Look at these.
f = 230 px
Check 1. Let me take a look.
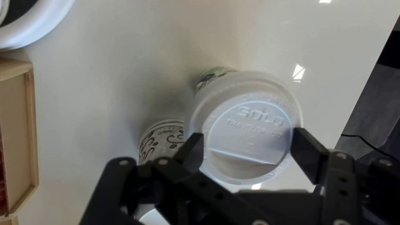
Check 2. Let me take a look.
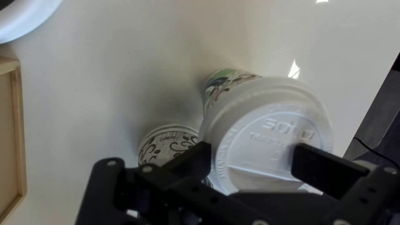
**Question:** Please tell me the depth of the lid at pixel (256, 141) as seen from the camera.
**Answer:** ~13.0 centimetres

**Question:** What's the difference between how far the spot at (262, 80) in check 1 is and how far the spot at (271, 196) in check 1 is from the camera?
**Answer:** ~6.1 centimetres

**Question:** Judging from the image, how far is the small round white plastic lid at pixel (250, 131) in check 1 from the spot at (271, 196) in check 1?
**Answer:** ~7.0 centimetres

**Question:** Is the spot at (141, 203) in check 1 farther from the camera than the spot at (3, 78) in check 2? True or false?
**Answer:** False

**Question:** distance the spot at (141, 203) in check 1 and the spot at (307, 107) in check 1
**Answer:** ~25.1 centimetres

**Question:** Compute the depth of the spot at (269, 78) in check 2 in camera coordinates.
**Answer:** ~13.4 centimetres

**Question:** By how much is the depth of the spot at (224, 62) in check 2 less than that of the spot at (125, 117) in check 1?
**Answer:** 3.7 centimetres

